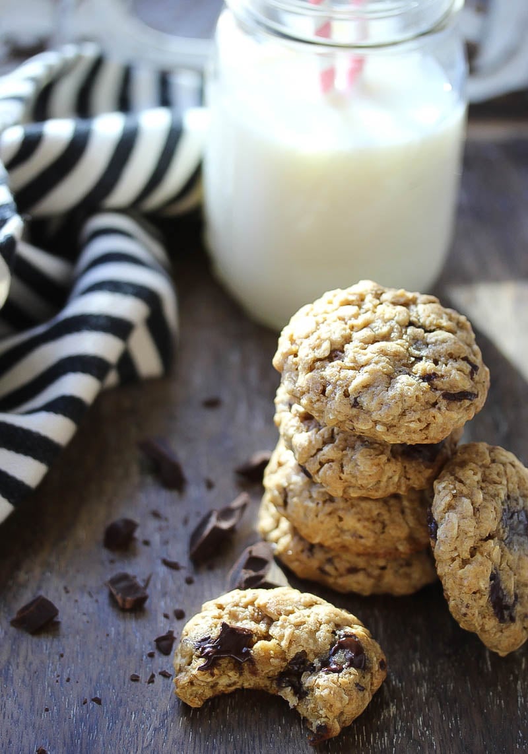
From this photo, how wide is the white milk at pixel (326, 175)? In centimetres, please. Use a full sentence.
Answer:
Side to side, the width of the white milk at pixel (326, 175) is about 9.5 cm.
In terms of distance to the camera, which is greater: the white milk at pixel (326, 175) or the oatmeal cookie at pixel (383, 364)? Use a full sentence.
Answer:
Comparing the oatmeal cookie at pixel (383, 364) and the white milk at pixel (326, 175), the more distant object is the white milk.
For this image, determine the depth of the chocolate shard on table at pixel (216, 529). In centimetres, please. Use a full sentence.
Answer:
The chocolate shard on table at pixel (216, 529) sits 40.4 cm from the camera.
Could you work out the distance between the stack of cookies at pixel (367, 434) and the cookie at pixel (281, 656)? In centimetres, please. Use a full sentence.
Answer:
In the real scene, the stack of cookies at pixel (367, 434) and the cookie at pixel (281, 656) are separated by 6.5 cm, point to point.
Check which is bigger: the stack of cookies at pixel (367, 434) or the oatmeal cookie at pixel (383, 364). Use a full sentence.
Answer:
Looking at the stack of cookies at pixel (367, 434) and the oatmeal cookie at pixel (383, 364), the one that is larger in reality is the stack of cookies.
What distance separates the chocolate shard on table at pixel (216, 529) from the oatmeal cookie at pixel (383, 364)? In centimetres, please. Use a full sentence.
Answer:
The estimated distance from the oatmeal cookie at pixel (383, 364) to the chocolate shard on table at pixel (216, 529) is 8.4 cm.
